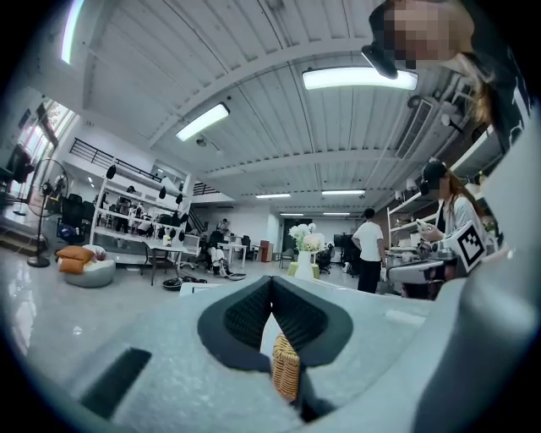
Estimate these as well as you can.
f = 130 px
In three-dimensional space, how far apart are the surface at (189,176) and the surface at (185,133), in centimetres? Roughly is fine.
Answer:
Approximately 204 centimetres.
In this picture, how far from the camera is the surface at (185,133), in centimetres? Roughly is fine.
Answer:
I'd estimate 175 centimetres.
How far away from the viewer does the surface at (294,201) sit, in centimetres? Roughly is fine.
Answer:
The depth is 522 centimetres.
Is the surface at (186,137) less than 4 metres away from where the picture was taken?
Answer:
yes
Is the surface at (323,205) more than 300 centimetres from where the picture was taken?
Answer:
yes
